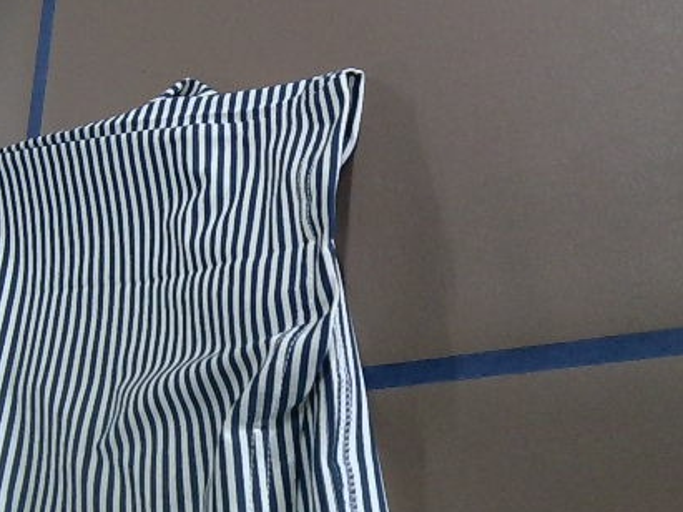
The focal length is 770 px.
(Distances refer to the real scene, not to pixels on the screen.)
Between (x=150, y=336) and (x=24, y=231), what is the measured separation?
0.348 ft

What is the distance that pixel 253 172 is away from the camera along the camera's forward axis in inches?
14.39

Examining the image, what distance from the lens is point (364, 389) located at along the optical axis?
1.035 feet

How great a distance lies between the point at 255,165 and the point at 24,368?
0.508 feet

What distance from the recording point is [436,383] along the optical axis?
0.31 m

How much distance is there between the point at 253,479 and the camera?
0.30 meters

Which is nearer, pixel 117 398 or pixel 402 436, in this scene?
pixel 402 436

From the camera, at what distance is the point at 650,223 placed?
0.30 metres

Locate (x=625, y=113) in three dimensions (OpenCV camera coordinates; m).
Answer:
(0.114, -0.057, 0.315)

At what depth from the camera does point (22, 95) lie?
0.46 metres

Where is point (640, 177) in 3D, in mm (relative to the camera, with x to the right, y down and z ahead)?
(116, -31, 304)

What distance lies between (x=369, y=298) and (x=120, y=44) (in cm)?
22.7

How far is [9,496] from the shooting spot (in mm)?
345

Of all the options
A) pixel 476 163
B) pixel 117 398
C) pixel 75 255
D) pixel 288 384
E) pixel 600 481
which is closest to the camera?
pixel 600 481

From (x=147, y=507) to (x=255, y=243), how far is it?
12.3cm

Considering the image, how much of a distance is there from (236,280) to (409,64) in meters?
0.13

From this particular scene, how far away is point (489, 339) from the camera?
0.995 ft

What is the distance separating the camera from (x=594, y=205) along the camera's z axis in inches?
12.05

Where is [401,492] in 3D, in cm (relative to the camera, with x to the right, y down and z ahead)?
(2.3, 9.2, 29.8)

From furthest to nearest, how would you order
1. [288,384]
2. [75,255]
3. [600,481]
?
[75,255] → [288,384] → [600,481]

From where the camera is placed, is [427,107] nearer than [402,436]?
No

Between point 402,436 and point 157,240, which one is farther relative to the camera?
point 157,240

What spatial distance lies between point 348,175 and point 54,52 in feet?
0.73
